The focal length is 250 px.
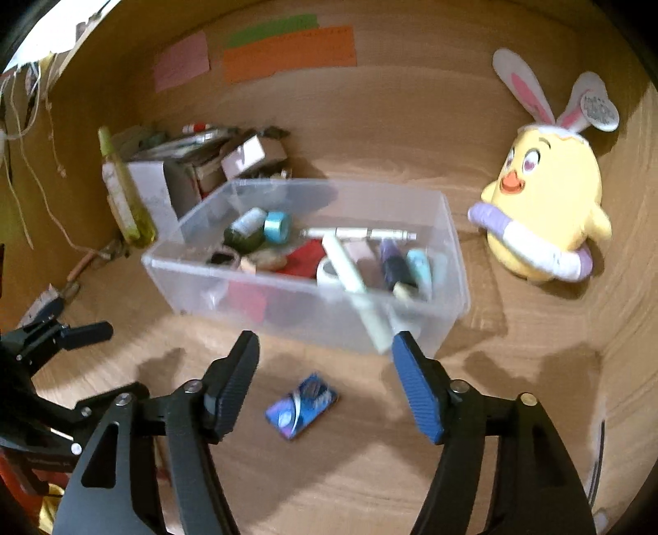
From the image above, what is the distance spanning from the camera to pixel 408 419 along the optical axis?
0.491 feet

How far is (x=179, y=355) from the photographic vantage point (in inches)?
7.91

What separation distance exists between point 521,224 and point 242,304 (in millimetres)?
253

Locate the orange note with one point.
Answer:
(290, 54)

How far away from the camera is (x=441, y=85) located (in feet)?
0.762

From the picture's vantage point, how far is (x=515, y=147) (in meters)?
0.195

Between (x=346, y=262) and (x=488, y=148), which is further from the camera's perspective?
(x=488, y=148)

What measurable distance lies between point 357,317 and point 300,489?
123 mm

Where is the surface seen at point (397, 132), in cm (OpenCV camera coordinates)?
(9.9, -19.1, 29.9)

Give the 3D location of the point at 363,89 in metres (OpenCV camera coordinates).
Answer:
(0.053, -0.244, 0.271)

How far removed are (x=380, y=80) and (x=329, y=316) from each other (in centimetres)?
30.2

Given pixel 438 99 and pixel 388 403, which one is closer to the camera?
pixel 388 403

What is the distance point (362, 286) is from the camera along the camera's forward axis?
200 millimetres

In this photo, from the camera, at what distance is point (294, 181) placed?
27.6 cm

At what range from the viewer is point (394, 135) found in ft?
0.993

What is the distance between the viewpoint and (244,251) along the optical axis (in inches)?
10.83

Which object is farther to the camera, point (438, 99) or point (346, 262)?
point (438, 99)

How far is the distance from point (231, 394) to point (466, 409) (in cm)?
7.7
